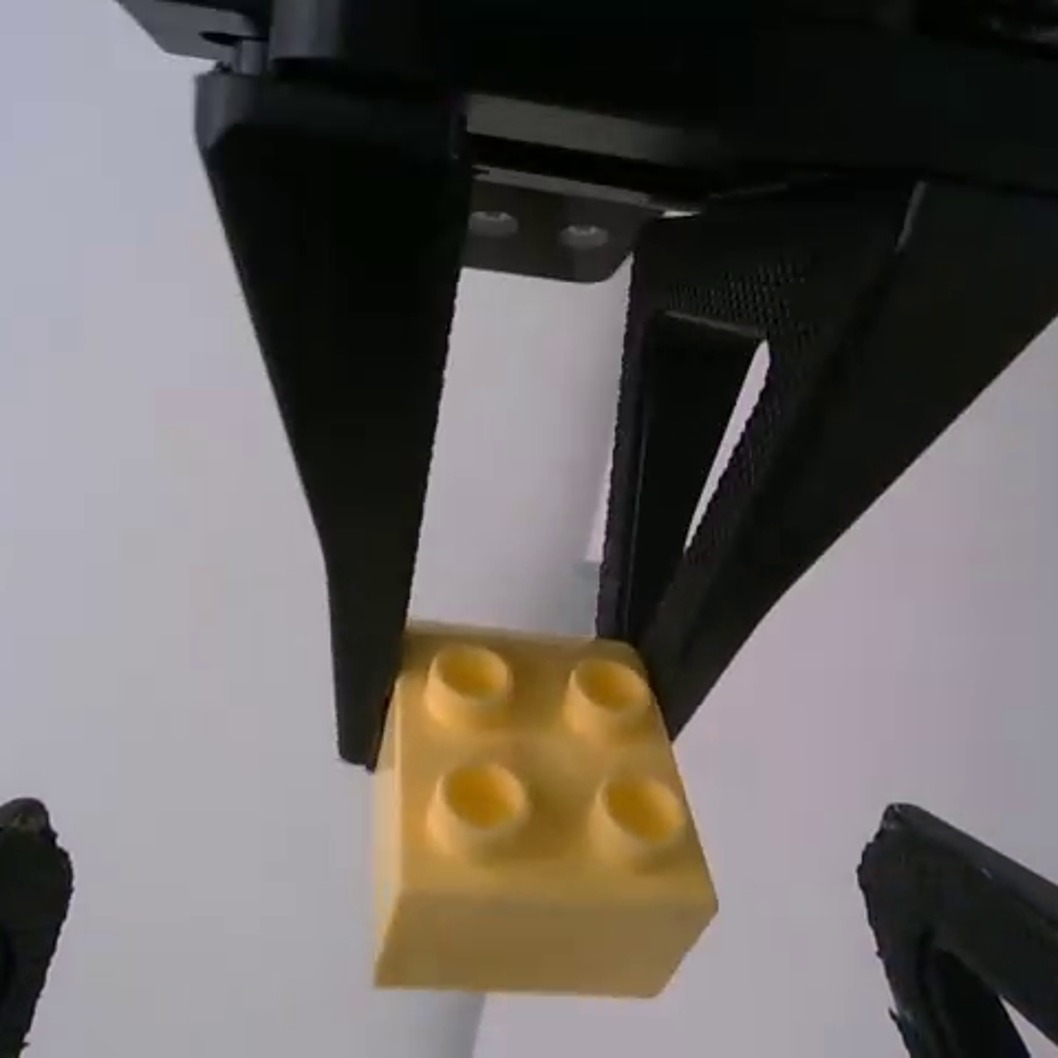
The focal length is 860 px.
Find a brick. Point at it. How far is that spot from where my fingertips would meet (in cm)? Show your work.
Where the fingertips would meet: at (459, 849), depth ≈ 9.5 cm
Brick: at (541, 814), depth ≈ 8.3 cm
Ahead = object depth - fingertip depth = 8.3 - 9.5 = -1.2 cm
Right of the fingertips ≈ 0.8 cm
Down from the fingertips ≈ -0.8 cm
Straight-line distance = √(ahead² + right² + down²) = √((-1.2)² + 0.8² + (-0.8)²) = 1.6 cm
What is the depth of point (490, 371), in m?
0.47
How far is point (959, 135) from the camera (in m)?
0.06
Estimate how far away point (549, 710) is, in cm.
9.2
